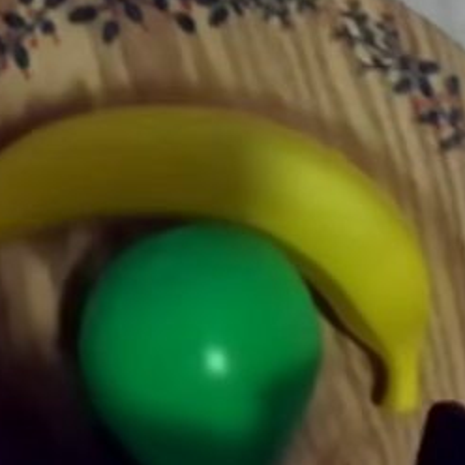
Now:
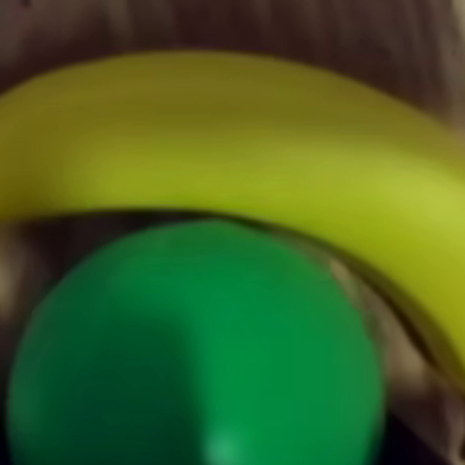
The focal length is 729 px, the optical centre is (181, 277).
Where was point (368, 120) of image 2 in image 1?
[274, 139]
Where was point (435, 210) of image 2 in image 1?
[326, 196]
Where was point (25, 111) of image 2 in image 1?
[40, 146]
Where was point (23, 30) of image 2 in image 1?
[25, 97]
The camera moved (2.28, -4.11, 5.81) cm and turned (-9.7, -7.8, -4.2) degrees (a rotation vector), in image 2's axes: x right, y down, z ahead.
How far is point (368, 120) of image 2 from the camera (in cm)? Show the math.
In image 1: (274, 139)
Lens distortion: too large to triangulate
Estimated depth ≈ 13.5 cm
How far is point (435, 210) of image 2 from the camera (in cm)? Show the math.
In image 1: (326, 196)
Lens distortion: too large to triangulate
Estimated depth ≈ 13.8 cm
